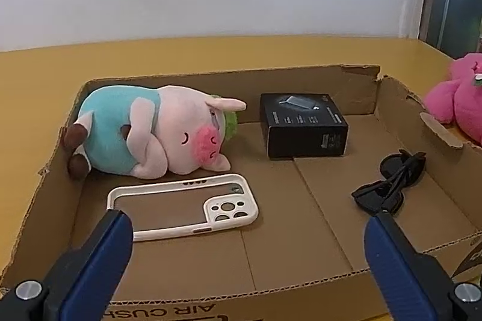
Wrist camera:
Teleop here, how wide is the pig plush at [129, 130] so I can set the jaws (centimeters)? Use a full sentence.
The real-world width of the pig plush at [129, 130] is close to 10 cm.
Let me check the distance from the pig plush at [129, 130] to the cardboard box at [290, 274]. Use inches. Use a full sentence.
The distance separating the pig plush at [129, 130] and the cardboard box at [290, 274] is roughly 8 in.
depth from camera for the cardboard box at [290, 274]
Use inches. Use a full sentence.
The cardboard box at [290, 274] is at a depth of 12 in.
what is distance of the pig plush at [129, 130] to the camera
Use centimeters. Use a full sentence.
The distance from the camera to the pig plush at [129, 130] is 37 cm.
